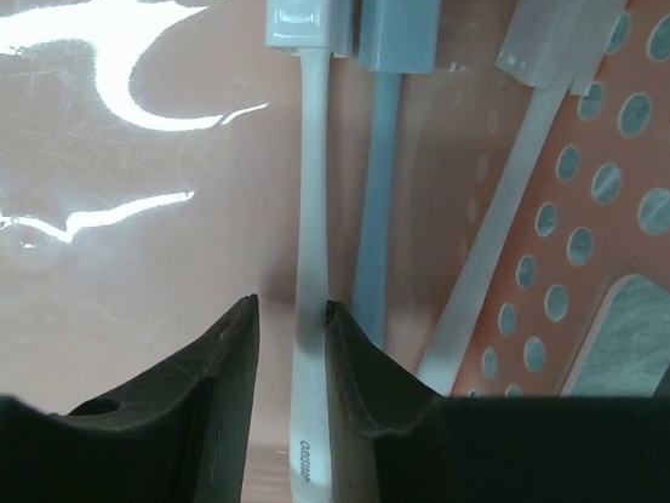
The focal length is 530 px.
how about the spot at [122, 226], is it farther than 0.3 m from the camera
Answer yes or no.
no
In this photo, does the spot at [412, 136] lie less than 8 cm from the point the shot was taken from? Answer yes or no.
no
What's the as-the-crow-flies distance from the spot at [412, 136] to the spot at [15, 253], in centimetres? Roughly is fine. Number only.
12
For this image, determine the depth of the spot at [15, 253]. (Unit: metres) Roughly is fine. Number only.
0.15
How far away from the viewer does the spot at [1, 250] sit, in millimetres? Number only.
144
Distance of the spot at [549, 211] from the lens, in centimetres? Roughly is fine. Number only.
13
